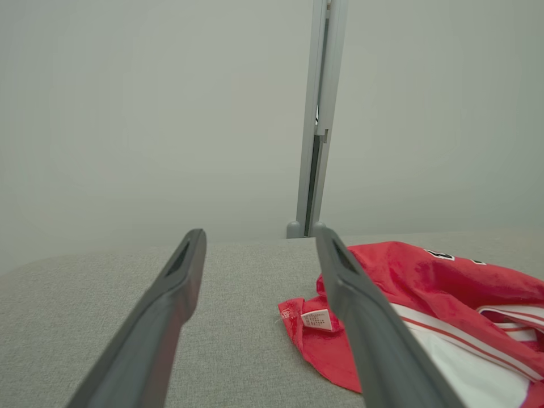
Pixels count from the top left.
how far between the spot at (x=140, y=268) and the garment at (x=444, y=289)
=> 0.383 meters
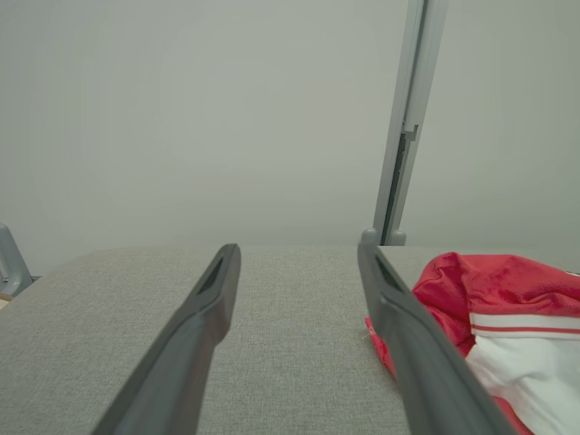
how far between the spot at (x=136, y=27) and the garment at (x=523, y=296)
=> 0.765 meters
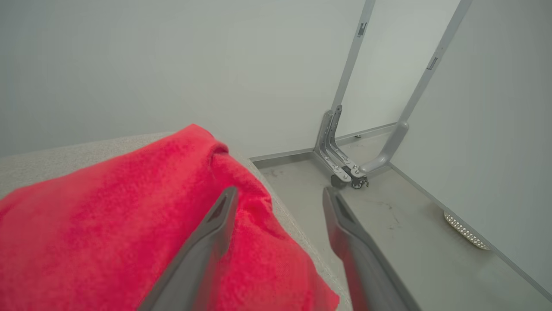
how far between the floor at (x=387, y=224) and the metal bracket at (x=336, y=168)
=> 0.247 meters
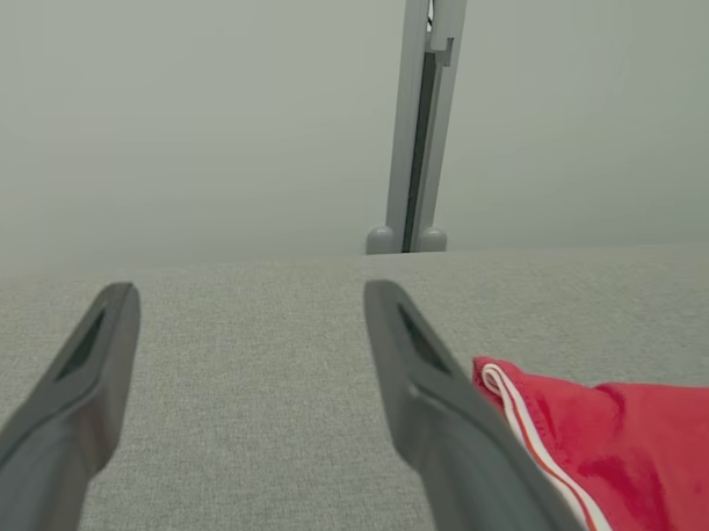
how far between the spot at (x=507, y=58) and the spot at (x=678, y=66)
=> 0.233 meters
